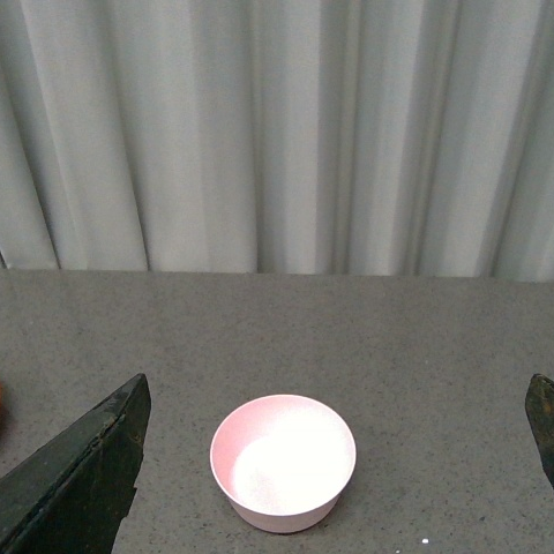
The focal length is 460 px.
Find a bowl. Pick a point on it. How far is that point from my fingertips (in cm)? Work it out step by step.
Where the fingertips would meet: pixel (327, 385), depth ≈ 10.0 cm
Bowl: pixel (282, 461), depth ≈ 42.4 cm
Forward = object depth - fingertip depth = 42.4 - 10.0 = 32.4 cm
Right of the fingertips ≈ -1.6 cm
Down from the fingertips ≈ 14.3 cm
Total distance = √(forward² + right² + down²) = √(32.4² + (-1.6)² + 14.3²) = 35.5 cm
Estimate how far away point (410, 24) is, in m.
0.560
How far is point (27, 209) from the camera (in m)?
0.677
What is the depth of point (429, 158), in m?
0.673
